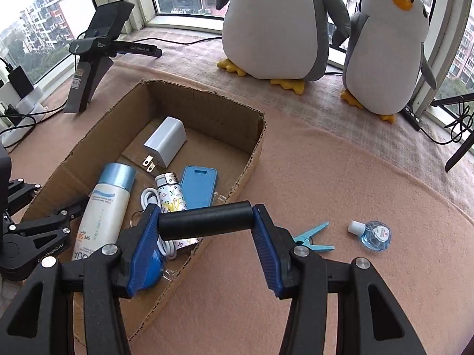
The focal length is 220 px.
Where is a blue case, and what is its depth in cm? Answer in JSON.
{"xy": [198, 186], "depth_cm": 22.5}
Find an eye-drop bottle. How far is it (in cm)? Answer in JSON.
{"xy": [375, 233], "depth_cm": 16.6}
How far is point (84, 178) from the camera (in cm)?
22.9
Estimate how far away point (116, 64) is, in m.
0.450
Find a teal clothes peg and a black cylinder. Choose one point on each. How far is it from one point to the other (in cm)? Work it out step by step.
Teal clothes peg: pixel (318, 230), depth: about 18.8 cm
Black cylinder: pixel (205, 219), depth: about 10.8 cm
Offset in the image plane: about 12.3 cm
Depth offset = 18.8 - 10.8 = 8.0 cm
Straight-line distance = sqrt(offset in the image plane^2 + depth offset^2) = sqrt(12.3^2 + 8.0^2) = 14.7 cm
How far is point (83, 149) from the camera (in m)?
0.220
